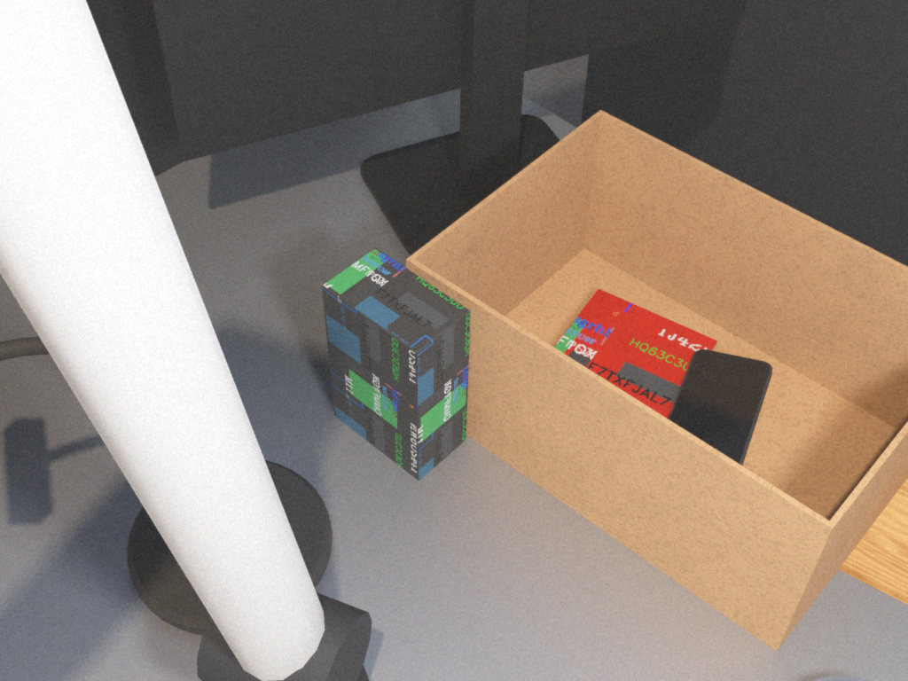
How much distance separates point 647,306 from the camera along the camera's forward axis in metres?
1.149

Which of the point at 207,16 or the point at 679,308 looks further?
the point at 679,308

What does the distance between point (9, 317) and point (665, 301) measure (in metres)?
0.626

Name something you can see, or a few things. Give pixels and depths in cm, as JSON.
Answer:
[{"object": "box", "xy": [397, 361], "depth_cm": 91.8}, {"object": "phone", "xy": [722, 400], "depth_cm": 103.3}]

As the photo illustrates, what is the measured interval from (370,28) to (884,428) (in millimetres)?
576

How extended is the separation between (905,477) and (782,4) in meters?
0.721

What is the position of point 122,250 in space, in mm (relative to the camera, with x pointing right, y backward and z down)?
(-111, -400, -30)

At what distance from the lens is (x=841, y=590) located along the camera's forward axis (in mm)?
947

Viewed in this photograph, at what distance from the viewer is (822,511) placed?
39.12 inches

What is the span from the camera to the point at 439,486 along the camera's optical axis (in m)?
1.009

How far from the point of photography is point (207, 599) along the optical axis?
2.130 feet

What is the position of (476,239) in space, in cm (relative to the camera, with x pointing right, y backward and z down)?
(1.9, -101.4, -8.5)

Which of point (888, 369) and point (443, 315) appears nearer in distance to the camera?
point (443, 315)

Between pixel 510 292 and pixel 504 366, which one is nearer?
pixel 504 366

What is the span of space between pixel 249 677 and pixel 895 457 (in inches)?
18.75

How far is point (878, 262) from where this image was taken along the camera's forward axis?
96.2 cm

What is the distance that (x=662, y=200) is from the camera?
3.567ft

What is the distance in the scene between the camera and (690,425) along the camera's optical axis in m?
1.017
